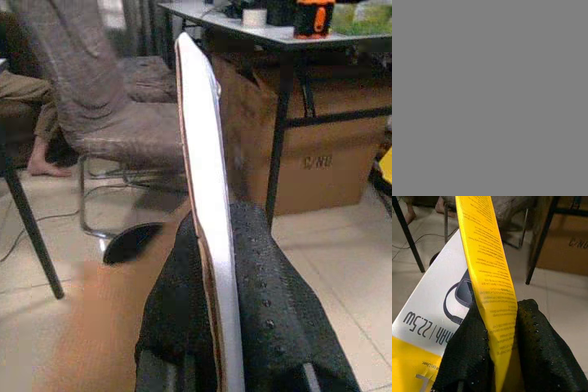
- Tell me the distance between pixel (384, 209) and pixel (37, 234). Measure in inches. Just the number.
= 48.6
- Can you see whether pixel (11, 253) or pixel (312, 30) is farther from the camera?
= pixel (11, 253)
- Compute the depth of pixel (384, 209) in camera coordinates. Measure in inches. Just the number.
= 51.0
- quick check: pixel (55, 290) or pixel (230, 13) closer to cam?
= pixel (55, 290)
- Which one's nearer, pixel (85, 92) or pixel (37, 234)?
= pixel (37, 234)
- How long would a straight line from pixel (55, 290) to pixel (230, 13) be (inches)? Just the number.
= 45.3
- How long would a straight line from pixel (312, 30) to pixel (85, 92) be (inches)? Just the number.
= 25.8
